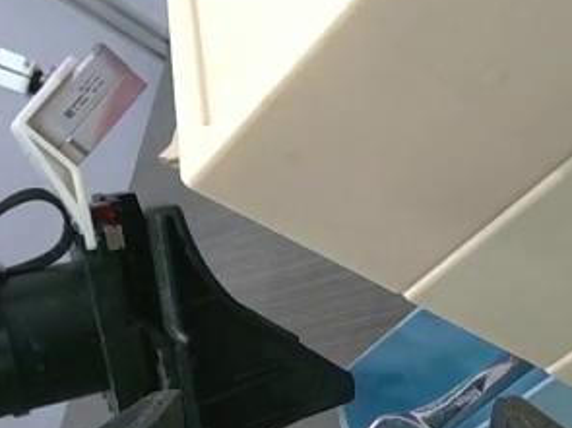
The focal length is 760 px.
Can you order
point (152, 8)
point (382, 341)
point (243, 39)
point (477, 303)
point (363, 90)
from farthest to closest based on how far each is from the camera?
point (152, 8) > point (382, 341) > point (477, 303) > point (243, 39) > point (363, 90)

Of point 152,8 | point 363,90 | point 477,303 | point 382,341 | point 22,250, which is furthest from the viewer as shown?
point 152,8

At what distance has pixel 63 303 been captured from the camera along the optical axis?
29.2 centimetres

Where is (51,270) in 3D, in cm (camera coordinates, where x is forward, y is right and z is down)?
(30.5, -9.1, 2.3)

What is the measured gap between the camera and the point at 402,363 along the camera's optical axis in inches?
14.36

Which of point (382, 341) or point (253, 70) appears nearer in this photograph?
point (253, 70)

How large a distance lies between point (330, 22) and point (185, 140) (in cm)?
5.0

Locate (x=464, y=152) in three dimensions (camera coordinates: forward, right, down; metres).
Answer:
(0.193, 0.045, -0.015)

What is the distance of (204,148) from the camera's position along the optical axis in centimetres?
18.6

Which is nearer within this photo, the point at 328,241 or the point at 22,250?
the point at 328,241

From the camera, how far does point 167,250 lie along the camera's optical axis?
28.0 cm

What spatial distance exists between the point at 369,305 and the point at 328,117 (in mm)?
320

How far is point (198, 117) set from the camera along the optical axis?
0.645ft

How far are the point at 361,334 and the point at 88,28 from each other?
645 mm

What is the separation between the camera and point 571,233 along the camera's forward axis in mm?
219

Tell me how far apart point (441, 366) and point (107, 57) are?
20.8 cm

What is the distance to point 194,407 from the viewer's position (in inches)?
11.30

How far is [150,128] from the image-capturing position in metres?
0.925

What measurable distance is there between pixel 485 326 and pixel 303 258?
33.0 cm

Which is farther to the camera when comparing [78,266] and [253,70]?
[78,266]

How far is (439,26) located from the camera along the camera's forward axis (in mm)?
170

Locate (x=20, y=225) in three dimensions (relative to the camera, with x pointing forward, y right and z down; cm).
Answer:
(86.1, -28.9, 1.5)

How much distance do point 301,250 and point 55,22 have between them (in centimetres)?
53.3
